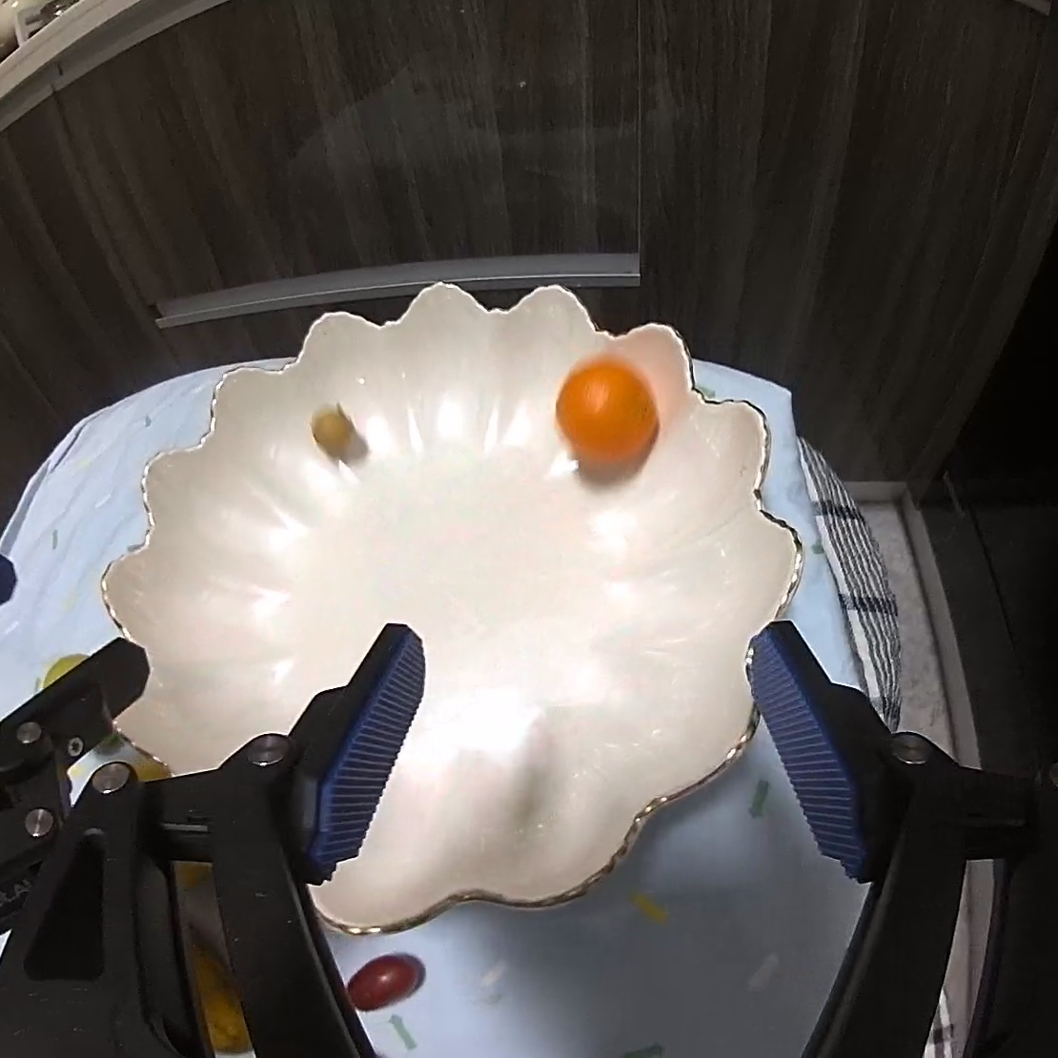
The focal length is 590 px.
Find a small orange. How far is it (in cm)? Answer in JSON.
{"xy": [607, 415], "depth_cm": 25.2}
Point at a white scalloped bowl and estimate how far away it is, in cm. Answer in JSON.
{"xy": [586, 620], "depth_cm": 24.6}
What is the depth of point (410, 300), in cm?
56.1
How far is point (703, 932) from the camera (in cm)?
16.3
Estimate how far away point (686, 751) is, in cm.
16.6
